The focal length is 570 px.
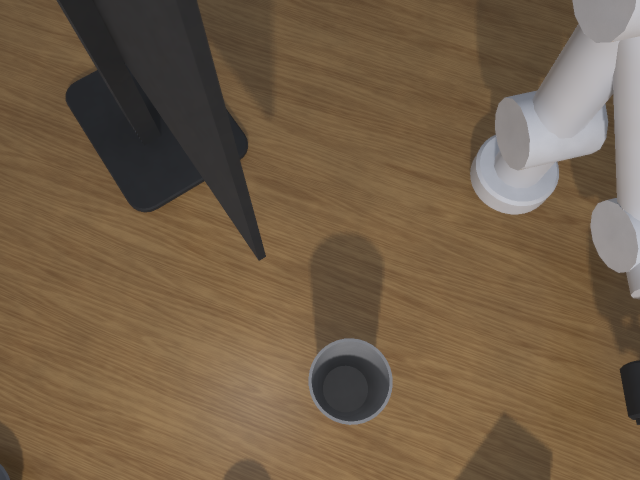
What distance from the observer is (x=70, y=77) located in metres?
0.77

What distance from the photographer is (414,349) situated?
65.7cm

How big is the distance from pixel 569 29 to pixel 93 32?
635 millimetres

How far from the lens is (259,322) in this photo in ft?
2.19

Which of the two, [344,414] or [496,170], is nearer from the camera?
[344,414]

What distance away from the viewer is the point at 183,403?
63.6cm

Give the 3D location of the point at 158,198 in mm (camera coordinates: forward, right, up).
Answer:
(706, -200, 51)

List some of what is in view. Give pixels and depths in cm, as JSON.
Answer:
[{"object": "monitor", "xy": [183, 89], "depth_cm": 33.3}]

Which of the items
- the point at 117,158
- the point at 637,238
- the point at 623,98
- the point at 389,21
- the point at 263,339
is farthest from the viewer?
the point at 389,21

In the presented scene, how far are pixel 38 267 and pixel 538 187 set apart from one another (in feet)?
2.00

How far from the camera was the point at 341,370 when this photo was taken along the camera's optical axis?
25.39 inches

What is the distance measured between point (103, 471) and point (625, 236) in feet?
1.96

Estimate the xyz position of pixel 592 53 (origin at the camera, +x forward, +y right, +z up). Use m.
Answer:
(0.465, 0.222, 0.152)

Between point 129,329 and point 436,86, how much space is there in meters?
0.50

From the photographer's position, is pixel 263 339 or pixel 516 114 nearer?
pixel 516 114

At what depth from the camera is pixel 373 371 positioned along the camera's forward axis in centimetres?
60.1

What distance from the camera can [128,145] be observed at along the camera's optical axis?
2.393 feet

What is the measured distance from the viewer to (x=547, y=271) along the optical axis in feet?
2.26
